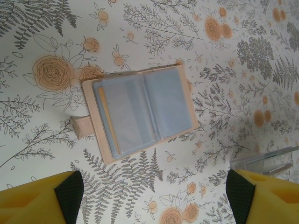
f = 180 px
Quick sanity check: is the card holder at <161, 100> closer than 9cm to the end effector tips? No.
